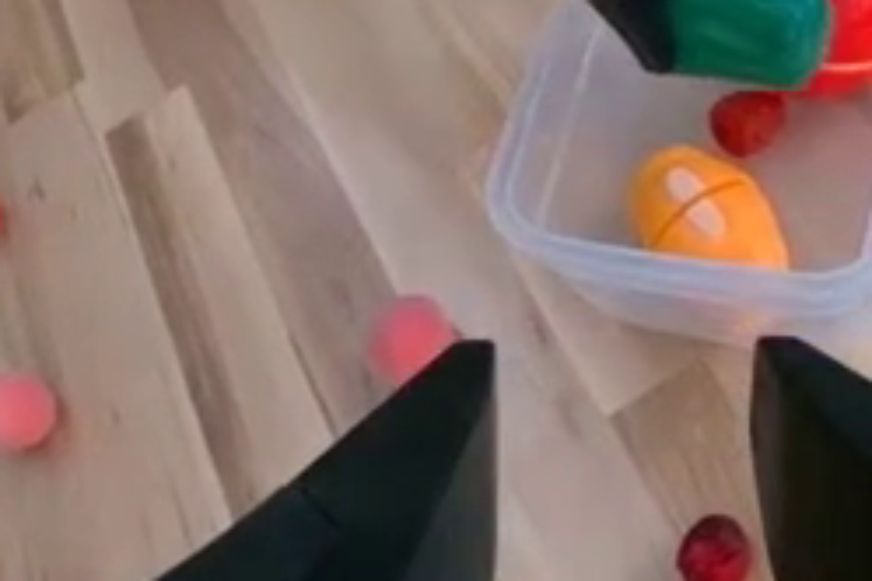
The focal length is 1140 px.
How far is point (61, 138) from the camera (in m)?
0.525
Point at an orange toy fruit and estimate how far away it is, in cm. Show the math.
Position in the image: (705, 218)
Endpoints: (631, 194), (773, 214)
Apparent size = sqrt((773 - 631)^2 + (214 - 194)^2) = 143 px
Physical size: about 4.7 cm
Distance = focal length * physical size / apparent size = 1140 * 4.7 / 143 = 37.5 cm
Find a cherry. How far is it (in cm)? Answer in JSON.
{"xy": [712, 544], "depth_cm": 33.7}
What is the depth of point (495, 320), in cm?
41.0
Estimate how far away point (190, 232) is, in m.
0.472
